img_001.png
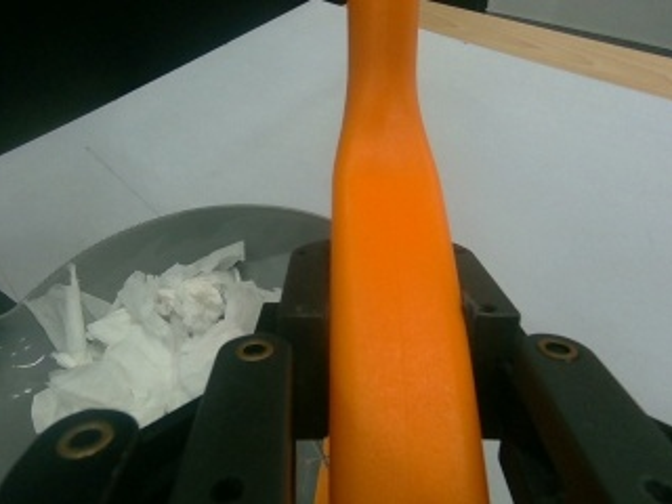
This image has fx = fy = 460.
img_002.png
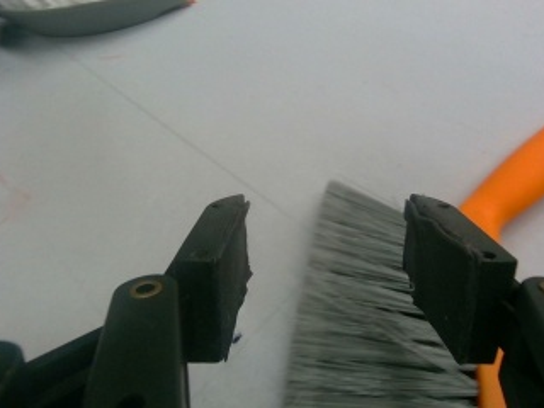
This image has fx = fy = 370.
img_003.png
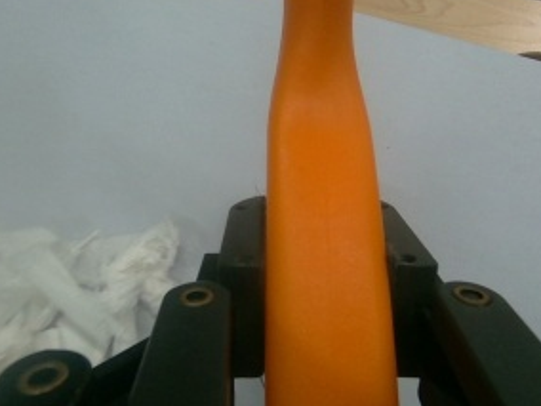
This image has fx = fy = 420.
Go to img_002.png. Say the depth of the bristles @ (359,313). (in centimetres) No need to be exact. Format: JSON {"answer_cm": 15}
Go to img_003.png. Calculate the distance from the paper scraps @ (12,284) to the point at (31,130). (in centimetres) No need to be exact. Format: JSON {"answer_cm": 12}
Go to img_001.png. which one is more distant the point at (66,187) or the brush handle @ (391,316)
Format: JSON {"answer": "point at (66,187)"}
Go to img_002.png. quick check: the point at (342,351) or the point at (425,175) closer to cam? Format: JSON {"answer": "point at (342,351)"}
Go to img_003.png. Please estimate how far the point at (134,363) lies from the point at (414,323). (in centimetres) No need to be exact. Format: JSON {"answer_cm": 5}
